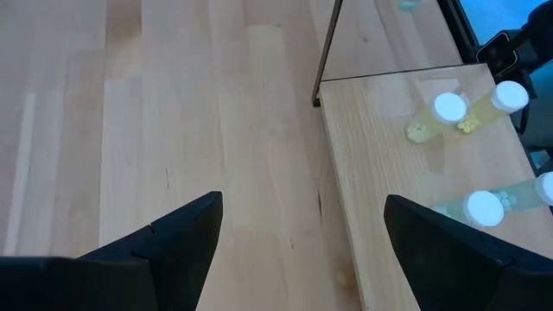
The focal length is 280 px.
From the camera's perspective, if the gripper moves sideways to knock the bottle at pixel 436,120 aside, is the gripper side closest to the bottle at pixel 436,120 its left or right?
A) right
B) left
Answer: A
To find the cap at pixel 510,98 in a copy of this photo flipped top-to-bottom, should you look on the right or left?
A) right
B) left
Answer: A
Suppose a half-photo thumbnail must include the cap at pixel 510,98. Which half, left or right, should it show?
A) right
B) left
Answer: A
